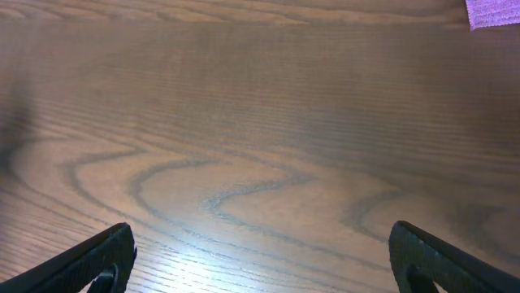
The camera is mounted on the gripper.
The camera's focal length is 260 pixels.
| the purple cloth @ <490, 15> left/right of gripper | right |
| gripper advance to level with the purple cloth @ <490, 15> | 9 in |
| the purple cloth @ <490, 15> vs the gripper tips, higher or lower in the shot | higher |
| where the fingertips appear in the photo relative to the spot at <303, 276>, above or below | above |
